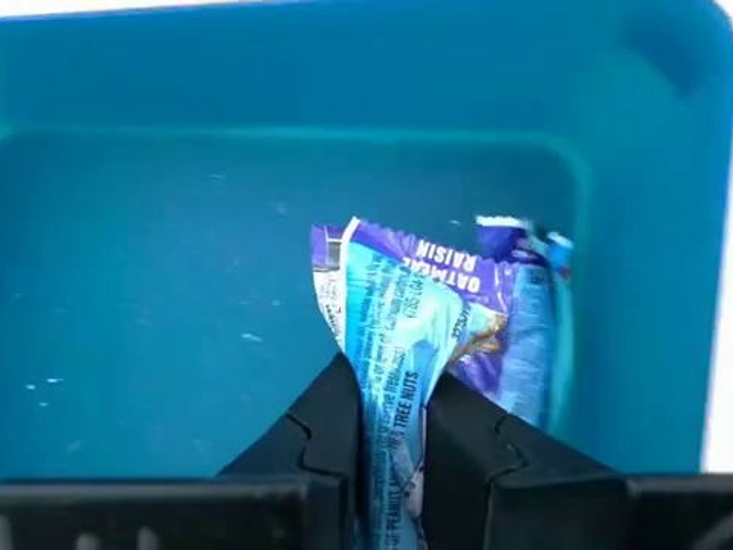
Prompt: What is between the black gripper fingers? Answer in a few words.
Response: a snack in a blue and purple wrapper

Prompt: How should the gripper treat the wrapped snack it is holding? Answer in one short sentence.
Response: Squeeze it gently so the snack doesn't get crushed or the wrapper torn.

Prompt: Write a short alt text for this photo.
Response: Black gripper holding a wrapped snack above a blue bin

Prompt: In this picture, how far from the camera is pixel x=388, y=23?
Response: 11.9 cm

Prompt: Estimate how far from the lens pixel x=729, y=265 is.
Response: 15.1 cm

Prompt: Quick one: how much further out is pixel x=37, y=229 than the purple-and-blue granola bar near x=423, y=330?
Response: 10.9 cm

